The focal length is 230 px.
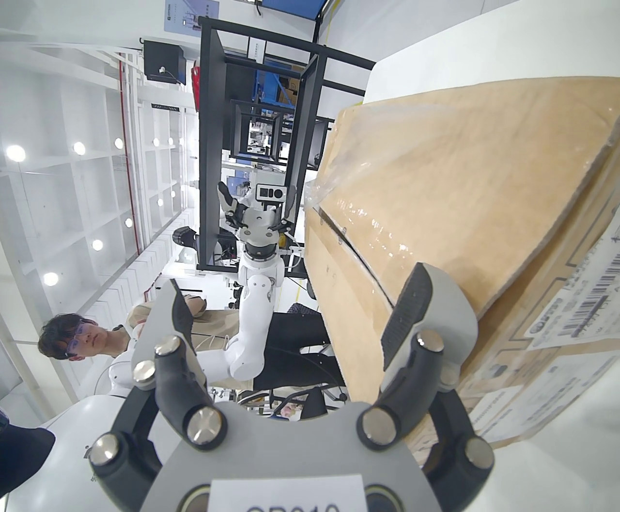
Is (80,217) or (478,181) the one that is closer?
(478,181)

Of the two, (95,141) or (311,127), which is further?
(95,141)

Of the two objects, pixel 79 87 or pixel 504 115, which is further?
pixel 79 87

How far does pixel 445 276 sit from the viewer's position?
0.088 m

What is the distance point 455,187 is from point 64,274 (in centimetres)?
511.3

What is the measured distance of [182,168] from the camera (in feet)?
16.928

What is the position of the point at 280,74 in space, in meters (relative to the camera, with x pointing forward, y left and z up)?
(0.884, 0.101, 0.736)

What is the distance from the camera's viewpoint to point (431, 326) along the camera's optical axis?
0.249 feet

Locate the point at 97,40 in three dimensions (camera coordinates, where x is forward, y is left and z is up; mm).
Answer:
(2590, 2691, 2852)

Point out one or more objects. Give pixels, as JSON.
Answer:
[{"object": "white barcode label", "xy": [581, 306]}]

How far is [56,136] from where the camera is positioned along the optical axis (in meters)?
3.064

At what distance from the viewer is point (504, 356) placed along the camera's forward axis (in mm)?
106

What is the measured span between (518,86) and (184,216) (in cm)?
630.5

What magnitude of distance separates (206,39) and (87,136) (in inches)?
185.58

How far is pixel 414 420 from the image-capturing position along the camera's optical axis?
6.0 cm

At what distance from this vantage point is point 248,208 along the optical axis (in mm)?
410

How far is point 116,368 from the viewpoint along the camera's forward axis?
52.5 cm

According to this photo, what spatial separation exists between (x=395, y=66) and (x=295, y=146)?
601mm
